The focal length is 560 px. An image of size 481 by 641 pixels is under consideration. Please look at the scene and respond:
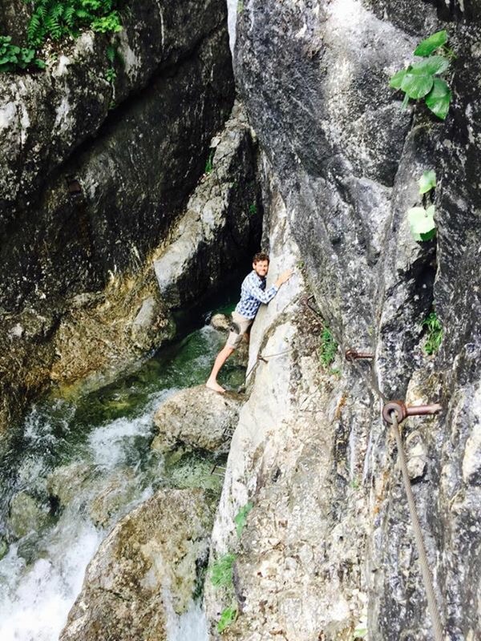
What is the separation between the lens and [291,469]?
19.2 feet

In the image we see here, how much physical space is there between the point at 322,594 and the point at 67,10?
30.7ft

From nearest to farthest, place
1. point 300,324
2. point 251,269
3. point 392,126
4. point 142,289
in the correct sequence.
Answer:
point 392,126, point 300,324, point 142,289, point 251,269

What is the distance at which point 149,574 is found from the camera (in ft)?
21.8

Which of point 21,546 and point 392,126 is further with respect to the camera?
point 21,546

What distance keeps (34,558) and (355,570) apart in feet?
15.7

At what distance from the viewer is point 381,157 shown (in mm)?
4656

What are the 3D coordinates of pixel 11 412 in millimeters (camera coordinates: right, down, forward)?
(-3706, 1486, 9008)

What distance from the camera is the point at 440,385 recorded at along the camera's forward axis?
3.83 meters

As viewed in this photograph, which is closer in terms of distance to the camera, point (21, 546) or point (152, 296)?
point (21, 546)

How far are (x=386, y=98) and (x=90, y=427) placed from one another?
22.6ft

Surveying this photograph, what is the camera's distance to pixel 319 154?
5383mm

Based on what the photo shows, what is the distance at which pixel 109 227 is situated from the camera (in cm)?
1062

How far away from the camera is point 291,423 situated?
6.29m

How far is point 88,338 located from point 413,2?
25.6 ft

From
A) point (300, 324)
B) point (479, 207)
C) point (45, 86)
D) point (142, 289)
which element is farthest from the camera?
point (142, 289)

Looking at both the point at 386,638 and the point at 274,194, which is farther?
the point at 274,194

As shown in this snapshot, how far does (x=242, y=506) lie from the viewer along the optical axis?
6.26m

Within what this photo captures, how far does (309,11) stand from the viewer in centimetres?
501

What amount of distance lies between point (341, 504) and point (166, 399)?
4.81m

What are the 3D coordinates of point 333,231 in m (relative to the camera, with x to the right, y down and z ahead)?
(0.91, -0.87, 5.47)

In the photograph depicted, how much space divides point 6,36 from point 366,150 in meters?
6.78

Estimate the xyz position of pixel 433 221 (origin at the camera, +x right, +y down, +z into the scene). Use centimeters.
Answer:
(138, -71, 397)
